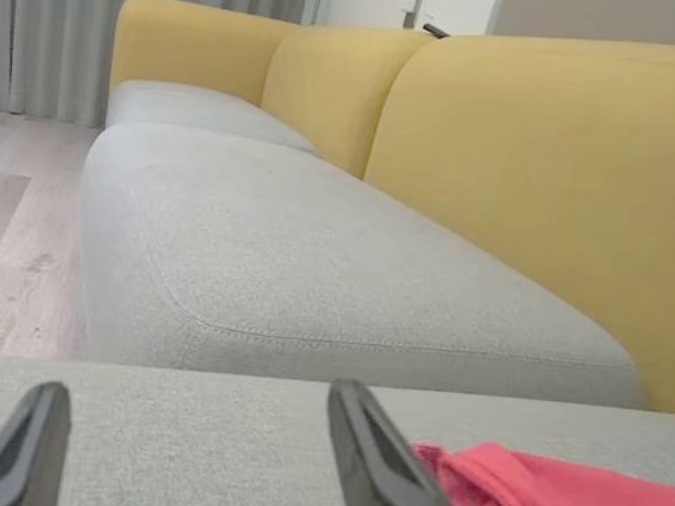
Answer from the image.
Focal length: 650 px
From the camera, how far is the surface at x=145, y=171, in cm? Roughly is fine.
Roughly 100 cm.

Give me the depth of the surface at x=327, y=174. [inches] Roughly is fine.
Depth: 50 in.

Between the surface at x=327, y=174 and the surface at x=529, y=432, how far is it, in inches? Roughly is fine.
Straight line: 35 in.

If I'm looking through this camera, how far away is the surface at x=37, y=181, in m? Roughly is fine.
About 2.10 m.

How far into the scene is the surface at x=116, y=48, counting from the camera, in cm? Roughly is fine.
It's roughly 272 cm from the lens.

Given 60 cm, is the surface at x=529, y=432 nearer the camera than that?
yes

